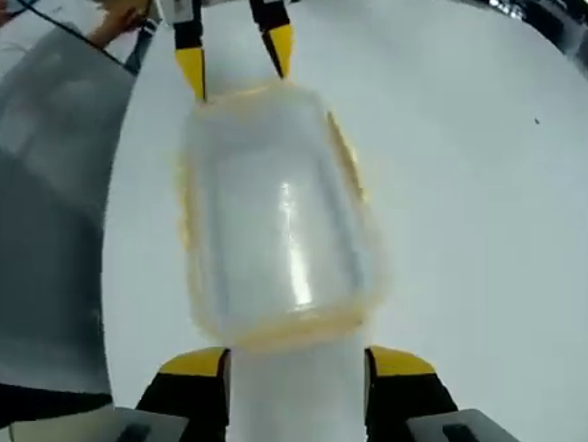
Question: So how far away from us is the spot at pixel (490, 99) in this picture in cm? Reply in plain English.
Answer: Measured from the camera, the spot at pixel (490, 99) is 30.6 cm away.

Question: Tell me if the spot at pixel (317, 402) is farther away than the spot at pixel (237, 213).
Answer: No.

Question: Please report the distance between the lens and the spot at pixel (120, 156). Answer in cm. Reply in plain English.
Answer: The scene depth at the spot at pixel (120, 156) is 28.3 cm.

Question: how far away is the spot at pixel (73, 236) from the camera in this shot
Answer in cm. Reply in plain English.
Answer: From where the picture was taken, the spot at pixel (73, 236) is about 24.4 cm away.

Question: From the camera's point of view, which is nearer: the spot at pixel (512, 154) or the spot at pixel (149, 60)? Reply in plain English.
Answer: Comparing how far the spot at pixel (512, 154) and the spot at pixel (149, 60) are from the camera, the nearer is the spot at pixel (512, 154).

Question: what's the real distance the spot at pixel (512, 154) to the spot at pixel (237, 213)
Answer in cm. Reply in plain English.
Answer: The segment joining the spot at pixel (512, 154) and the spot at pixel (237, 213) has a length of 32.7 cm.

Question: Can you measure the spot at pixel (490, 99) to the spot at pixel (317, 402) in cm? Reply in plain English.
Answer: Straight-line distance, the spot at pixel (490, 99) to the spot at pixel (317, 402): 43.0 cm.

